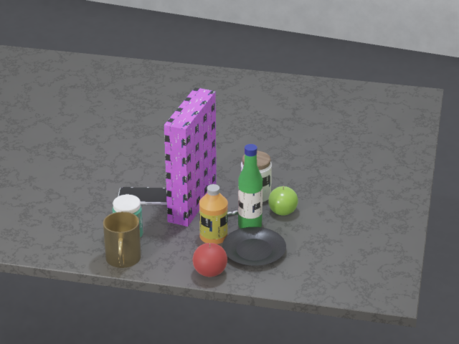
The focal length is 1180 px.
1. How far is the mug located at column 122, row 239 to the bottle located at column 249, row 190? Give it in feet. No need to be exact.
1
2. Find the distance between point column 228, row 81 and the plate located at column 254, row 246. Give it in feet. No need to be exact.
3
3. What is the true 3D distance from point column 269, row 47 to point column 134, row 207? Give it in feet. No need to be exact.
8
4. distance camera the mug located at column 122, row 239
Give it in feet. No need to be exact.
9
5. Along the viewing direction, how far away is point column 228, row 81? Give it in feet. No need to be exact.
12
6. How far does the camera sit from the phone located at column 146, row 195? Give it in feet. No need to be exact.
10
